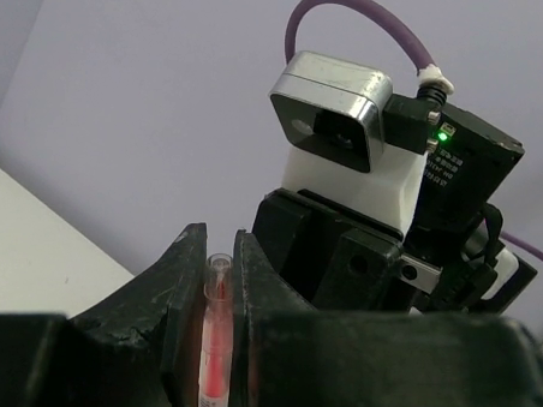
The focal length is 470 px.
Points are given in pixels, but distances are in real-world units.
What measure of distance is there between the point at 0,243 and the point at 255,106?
1.500 feet

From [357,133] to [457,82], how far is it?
1.883ft

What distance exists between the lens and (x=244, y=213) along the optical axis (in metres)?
0.80

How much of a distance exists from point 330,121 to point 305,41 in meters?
0.58

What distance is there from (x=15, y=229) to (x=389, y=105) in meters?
0.75

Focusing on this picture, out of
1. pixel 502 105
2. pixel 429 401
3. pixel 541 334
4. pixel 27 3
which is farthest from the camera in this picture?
pixel 27 3

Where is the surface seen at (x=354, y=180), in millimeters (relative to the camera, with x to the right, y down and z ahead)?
(34, -10, 197)

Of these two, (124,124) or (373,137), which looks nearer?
(373,137)

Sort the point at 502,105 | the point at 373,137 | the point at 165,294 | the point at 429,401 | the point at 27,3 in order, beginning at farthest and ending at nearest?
the point at 27,3 → the point at 502,105 → the point at 373,137 → the point at 165,294 → the point at 429,401

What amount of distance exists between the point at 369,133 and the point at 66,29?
810mm

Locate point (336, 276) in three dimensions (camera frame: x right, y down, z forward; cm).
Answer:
(2.4, 2.7, 17.9)

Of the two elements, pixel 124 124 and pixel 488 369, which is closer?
pixel 488 369

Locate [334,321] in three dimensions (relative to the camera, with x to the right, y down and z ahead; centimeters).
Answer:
(0.4, 0.8, 3.4)

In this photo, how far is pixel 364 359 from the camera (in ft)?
0.11

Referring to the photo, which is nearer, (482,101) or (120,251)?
(482,101)

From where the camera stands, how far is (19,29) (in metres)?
0.80

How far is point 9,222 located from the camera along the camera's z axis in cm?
75.9

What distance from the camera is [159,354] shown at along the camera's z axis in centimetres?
7.2

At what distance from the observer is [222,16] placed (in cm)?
73.9

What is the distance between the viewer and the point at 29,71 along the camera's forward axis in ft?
2.78

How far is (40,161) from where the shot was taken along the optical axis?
2.896 feet

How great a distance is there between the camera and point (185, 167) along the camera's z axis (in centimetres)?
81.0

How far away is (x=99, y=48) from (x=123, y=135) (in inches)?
6.19
